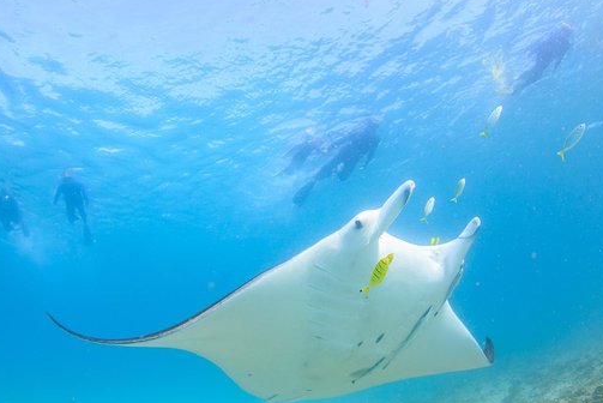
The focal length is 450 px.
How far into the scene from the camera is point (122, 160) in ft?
77.9

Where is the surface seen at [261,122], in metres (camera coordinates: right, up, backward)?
(-1.92, 3.79, -21.86)

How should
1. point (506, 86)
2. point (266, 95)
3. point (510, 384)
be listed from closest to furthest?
point (510, 384) < point (266, 95) < point (506, 86)

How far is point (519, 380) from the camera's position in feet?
53.7

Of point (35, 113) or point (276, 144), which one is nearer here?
point (35, 113)

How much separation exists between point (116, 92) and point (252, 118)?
607 centimetres

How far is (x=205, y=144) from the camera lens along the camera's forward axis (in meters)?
23.2

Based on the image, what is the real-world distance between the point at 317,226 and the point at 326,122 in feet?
66.8

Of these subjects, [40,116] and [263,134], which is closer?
[40,116]

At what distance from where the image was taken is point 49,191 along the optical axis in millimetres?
25585

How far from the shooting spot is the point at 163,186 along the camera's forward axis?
27.9 m

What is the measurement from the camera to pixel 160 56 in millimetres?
16649

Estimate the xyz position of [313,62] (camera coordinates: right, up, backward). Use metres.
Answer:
(0.47, 5.58, -18.37)

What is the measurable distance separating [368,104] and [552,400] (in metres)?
15.6

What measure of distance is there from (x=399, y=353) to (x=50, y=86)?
17.9 metres

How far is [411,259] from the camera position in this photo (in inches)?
134

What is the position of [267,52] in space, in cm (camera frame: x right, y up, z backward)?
(-130, 570, -1740)

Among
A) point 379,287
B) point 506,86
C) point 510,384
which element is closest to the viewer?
point 379,287

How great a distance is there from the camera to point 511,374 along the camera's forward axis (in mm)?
19848

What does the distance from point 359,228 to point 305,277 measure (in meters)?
0.58

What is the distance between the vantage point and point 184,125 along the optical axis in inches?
832

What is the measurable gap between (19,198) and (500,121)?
30.6m

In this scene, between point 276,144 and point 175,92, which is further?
point 276,144
